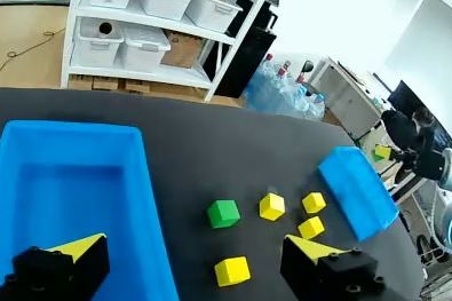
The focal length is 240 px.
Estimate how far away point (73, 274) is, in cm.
6.6
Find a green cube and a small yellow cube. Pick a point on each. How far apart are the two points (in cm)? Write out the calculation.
Green cube: pixel (222, 213), depth ~ 31.3 cm
Small yellow cube: pixel (311, 228), depth ~ 35.9 cm
Offset in the image plane ~ 16.8 cm
Depth offset = 35.9 - 31.3 = 4.6 cm
Straight-line distance = sqrt(offset in the image plane**2 + depth offset**2) = sqrt(16.8**2 + 4.6**2) = 17.4 cm
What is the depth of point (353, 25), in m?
2.203
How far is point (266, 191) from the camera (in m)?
0.414
